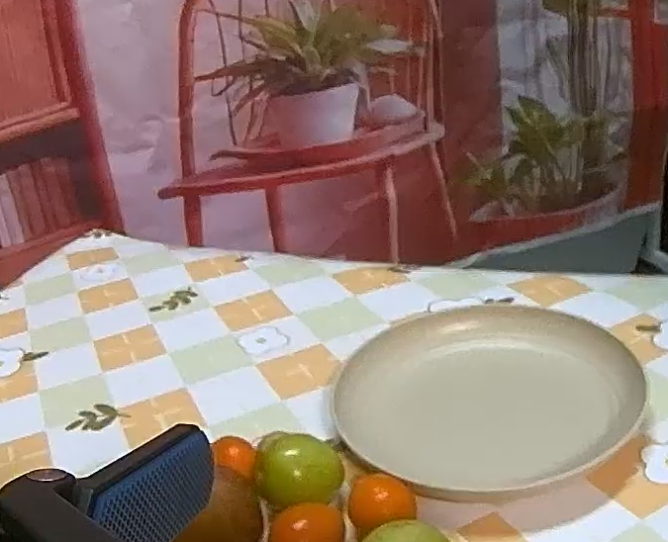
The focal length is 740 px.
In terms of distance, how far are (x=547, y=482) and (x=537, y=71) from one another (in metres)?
0.992

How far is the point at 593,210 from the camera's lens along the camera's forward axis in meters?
1.363

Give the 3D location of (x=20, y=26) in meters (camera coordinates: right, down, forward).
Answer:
(-0.432, -0.319, 0.893)

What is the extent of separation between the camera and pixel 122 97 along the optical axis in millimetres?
987

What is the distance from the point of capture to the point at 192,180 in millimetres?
1073

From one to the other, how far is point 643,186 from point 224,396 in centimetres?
114.1

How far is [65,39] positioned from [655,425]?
86.2cm

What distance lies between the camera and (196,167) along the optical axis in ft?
3.511

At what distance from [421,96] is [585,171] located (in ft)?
1.264

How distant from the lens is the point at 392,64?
43.88 inches

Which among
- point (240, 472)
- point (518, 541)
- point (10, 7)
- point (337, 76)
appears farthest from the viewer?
point (337, 76)

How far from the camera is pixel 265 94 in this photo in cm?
106.3

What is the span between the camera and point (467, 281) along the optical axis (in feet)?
2.086

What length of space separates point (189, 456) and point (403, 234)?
1.126 meters

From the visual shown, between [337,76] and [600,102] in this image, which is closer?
[337,76]

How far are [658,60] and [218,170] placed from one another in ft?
2.788

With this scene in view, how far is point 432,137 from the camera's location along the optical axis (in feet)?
3.907

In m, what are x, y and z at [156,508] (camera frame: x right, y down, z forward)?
(-0.029, 0.038, 0.112)

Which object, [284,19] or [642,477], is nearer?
[642,477]

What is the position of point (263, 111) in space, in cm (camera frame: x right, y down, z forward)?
(-10.7, -23.3, 107.2)

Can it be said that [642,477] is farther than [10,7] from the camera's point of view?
No

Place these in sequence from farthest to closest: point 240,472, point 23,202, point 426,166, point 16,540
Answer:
point 426,166, point 23,202, point 240,472, point 16,540

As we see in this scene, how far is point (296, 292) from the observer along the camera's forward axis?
2.132 feet
